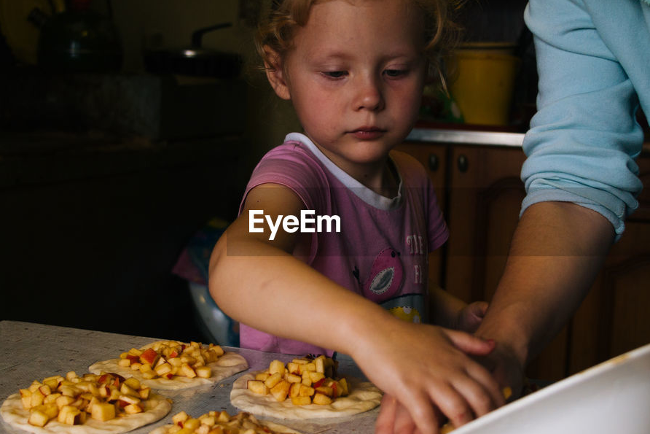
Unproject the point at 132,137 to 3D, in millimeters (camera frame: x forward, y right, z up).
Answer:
(2539, -611, 252)

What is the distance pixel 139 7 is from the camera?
3242 millimetres

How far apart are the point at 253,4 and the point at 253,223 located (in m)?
2.24

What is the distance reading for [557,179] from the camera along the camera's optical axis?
101cm

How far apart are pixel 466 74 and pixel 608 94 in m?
1.56

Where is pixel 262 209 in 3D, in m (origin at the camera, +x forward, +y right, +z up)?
(1.03, -0.08, 0.01)

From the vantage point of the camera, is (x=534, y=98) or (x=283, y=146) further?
(x=534, y=98)

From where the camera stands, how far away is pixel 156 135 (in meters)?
2.53

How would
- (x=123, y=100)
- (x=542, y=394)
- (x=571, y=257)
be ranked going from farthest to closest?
(x=123, y=100) > (x=571, y=257) > (x=542, y=394)

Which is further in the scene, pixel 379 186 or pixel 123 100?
pixel 123 100

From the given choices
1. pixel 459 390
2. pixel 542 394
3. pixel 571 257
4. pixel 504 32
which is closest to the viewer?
pixel 542 394

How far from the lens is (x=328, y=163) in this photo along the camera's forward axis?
1263mm

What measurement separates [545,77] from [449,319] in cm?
45

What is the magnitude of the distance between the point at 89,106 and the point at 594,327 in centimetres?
172

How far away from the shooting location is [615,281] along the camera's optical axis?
230 centimetres

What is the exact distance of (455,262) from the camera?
248cm

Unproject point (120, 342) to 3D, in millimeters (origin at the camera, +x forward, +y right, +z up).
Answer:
(1158, -296, -182)

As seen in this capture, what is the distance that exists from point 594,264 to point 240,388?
18.0 inches

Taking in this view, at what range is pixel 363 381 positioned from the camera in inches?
40.3

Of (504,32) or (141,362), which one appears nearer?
(141,362)

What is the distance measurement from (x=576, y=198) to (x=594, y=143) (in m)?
0.10

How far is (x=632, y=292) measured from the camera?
2.29m

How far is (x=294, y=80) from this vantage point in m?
1.22
